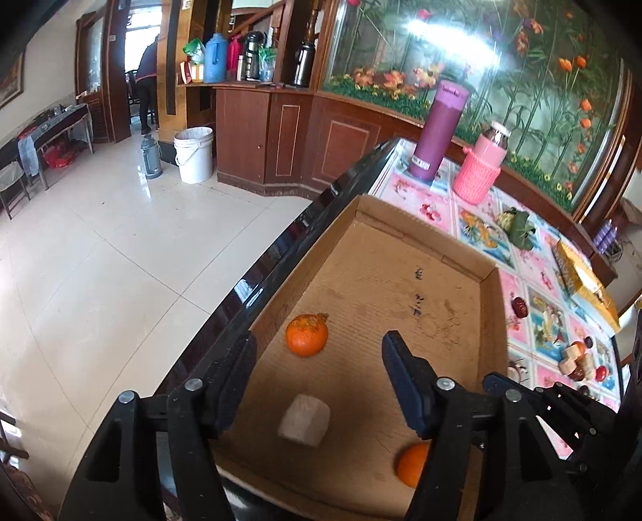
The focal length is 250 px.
[request] The box at (487, 320) closer than 0.16 meters to the lens? Reply YES or NO.
[reply] NO
[request] Let me know how far beyond the surface at (191, 413) the orange at (306, 334) sits along the viewing direction. Report lengths in meters.
[reply] 0.108 meters
[request] What's the depth of the surface at (409, 468) in this frame? Report lengths in meters.
[reply] 0.114 meters
[request] How far does the camera sit from the surface at (250, 204)? Report lengths in meters.
[reply] 1.511 meters
[request] Distance of the surface at (330, 349) from the lens? Report lengths in meters.
[reply] 0.189 meters
[request] Out of the surface at (301, 187) and the surface at (212, 237), which is closer in?
[reply] The surface at (212, 237)
[request] What depth would a depth sensor at the camera report for the surface at (202, 424)? Report lengths in meters.
[reply] 0.061 meters
